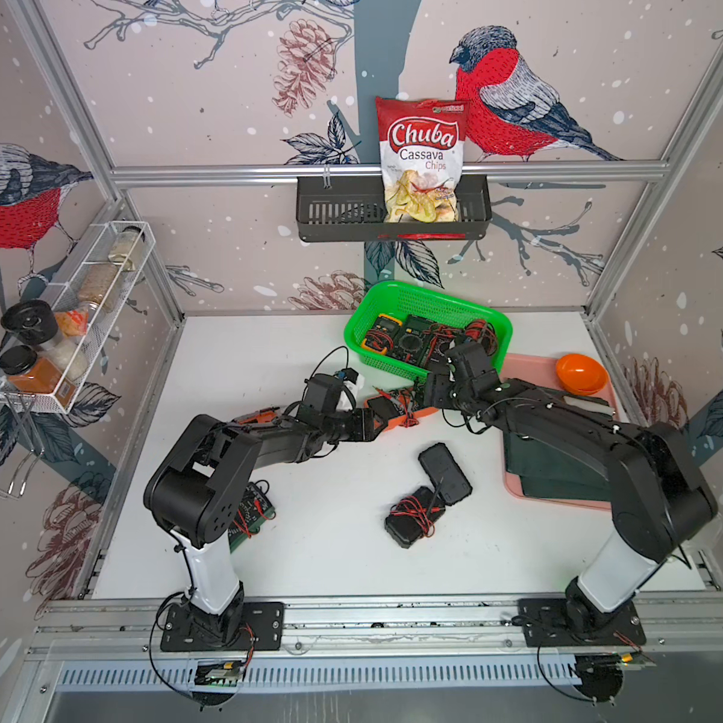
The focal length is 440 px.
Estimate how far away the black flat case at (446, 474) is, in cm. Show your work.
Edges: (431, 448), (460, 499)
Real span ≈ 11.4 cm
Apparent span = √((460 - 431)² + (499 - 448)²) = 59 px
Distance = focal length · real span / apparent span = 440 · 11.4 / 59 = 85.0 cm
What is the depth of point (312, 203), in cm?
96.1
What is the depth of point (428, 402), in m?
0.868
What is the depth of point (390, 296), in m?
1.176
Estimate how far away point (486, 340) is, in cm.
107.2
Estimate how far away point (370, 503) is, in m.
0.880
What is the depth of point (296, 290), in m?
1.231
